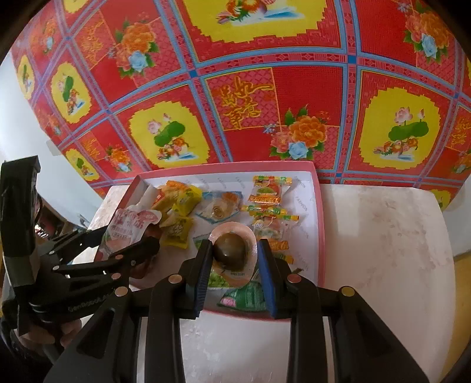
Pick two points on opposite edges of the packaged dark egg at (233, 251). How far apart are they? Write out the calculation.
Physical size ≈ 4.7 cm
Edges: (230, 221), (238, 287)
Size in pixels = √((238 − 230)² + (287 − 221)²) = 66 px
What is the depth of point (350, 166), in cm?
19.2
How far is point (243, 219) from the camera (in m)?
0.19
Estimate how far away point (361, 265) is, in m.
0.14
